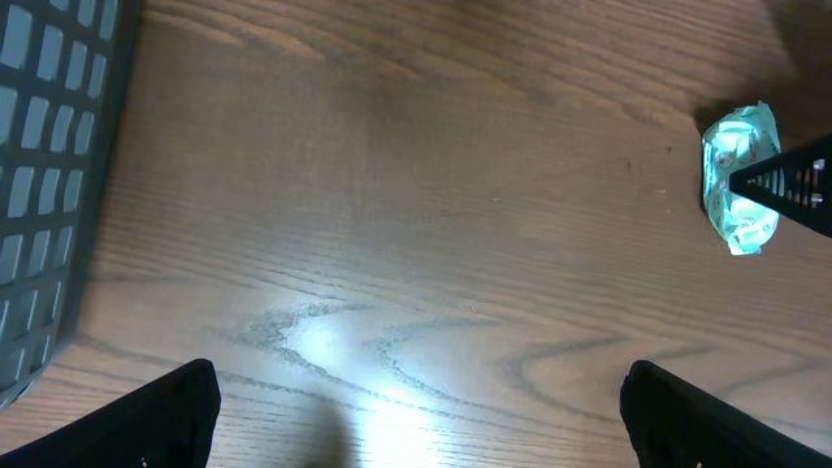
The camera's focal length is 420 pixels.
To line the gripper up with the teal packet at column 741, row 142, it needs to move 0.25 metres right.
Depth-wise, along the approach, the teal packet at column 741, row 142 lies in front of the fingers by 0.25 metres.
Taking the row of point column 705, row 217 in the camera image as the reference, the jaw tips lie below it.
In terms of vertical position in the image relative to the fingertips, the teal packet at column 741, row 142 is further up.
